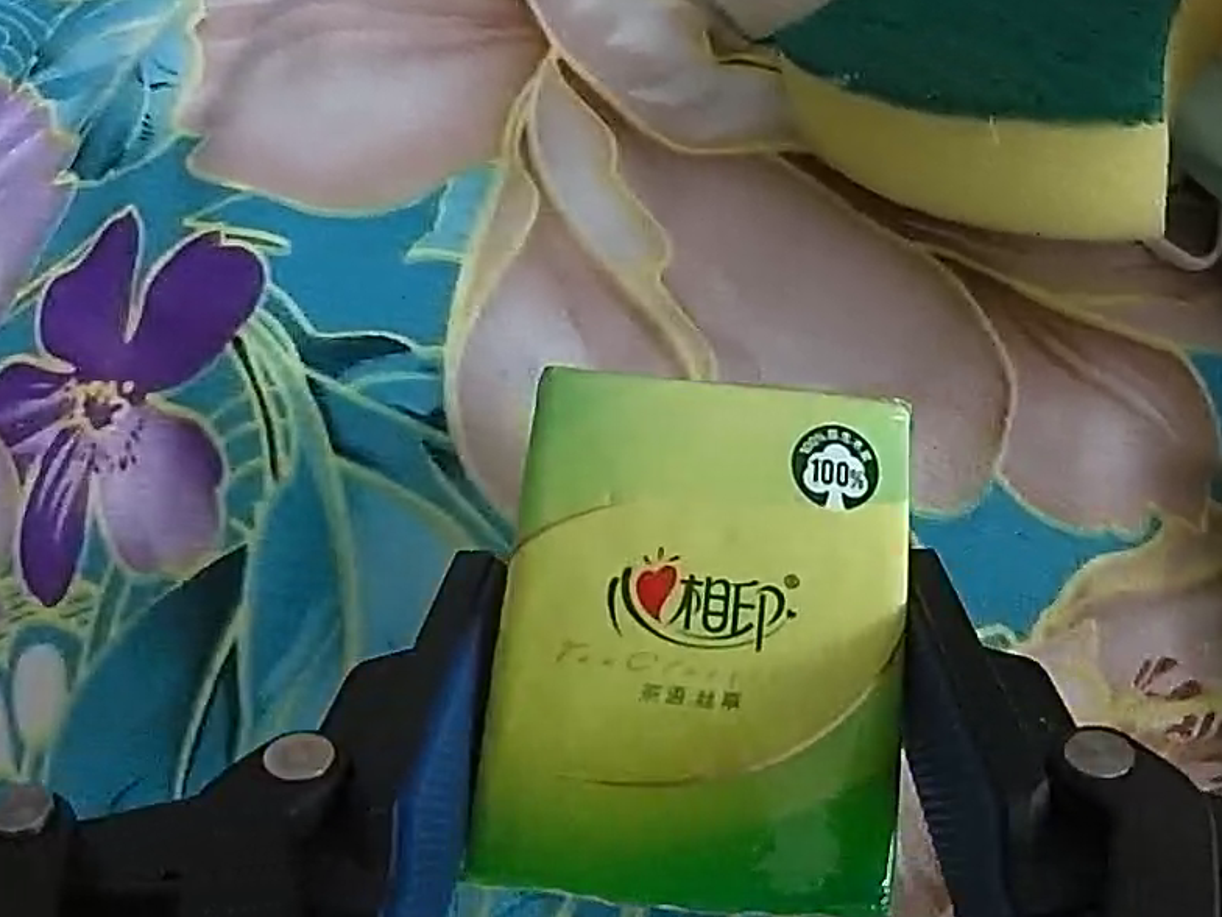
Panning which way, right or left, would bring the green-topped yellow sponge through the centre of the view before it exits? Answer: right
Would you be wrong to say the green-topped yellow sponge is in neither the centre nor the left of the picture? Answer: no
If the screen darkens row by row starting at the bottom, which of the green-topped yellow sponge or the green tissue pack goes dark first? Answer: the green tissue pack
